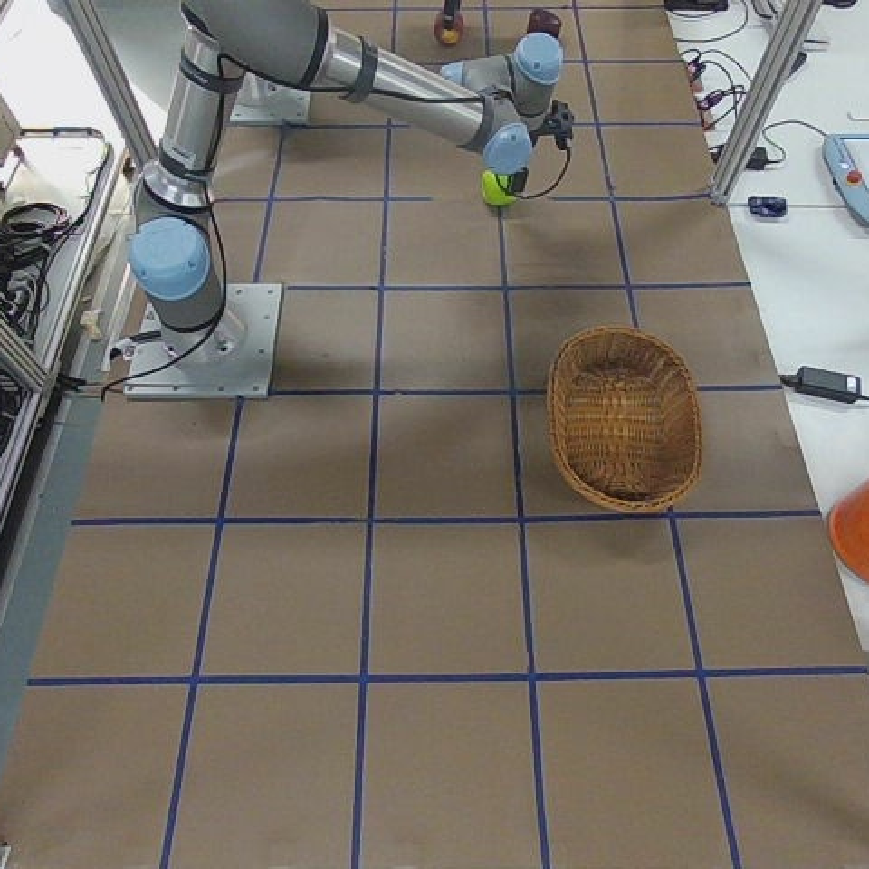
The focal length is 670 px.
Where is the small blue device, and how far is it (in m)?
(761, 205), 1.490 m
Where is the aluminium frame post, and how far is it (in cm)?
(788, 37), 110.3 cm
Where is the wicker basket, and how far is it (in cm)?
(625, 417), 112.8 cm
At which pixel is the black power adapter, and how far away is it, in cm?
(835, 386), 125.3 cm
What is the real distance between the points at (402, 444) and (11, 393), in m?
1.433
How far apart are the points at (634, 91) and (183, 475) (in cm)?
134.3
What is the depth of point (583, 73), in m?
1.629
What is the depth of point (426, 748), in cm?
90.3
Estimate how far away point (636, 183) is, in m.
1.440
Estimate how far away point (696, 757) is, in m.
0.891
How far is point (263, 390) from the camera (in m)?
1.181
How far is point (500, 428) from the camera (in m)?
1.144
